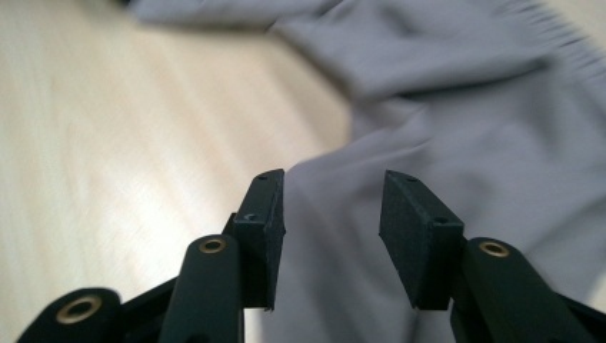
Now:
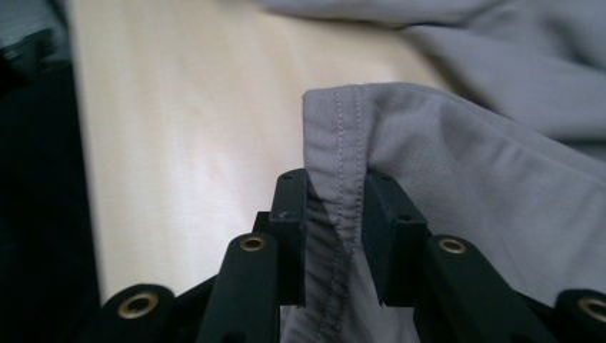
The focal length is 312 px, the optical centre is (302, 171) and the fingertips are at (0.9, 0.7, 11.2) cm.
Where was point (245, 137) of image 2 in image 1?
[126, 149]
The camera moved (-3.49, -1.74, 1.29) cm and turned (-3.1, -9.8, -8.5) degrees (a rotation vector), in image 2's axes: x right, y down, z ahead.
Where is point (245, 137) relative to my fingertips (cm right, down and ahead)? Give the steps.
Match in image 1: (126, 149)
Lens distortion: small
Corrected for the turn = (126, 149) rotated by (3.1, 9.8, 8.5) degrees = (195, 114)
Disparity in x = 195 - 245 = -50 px
Pixels from centre = 195 - 302 = -107 px
Depth = (focal length * move right - pixels from centre * move ahead) / disparity = (312 * (-3.49) - (-107) * 1.29) / (-50) = (-1088.88 - (-138.03)) / (-50) = -950.85 / (-50) = 19.0 cm
Right of the camera = (x - centre x) * depth / focal length = (245 - 302) * 19.0 / 312 = -3.5 cm
Down from the camera = (y - centre y) * depth / focal length = (137 - 171) * 19.0 / 312 = -2.1 cm
Offset = (right, down, depth) - fingertips = (-3.5, -2.1, 19.0) - (0.9, 0.7, 11.2) = (-4.4, -2.8, 7.8) cm
Between the fingers? no
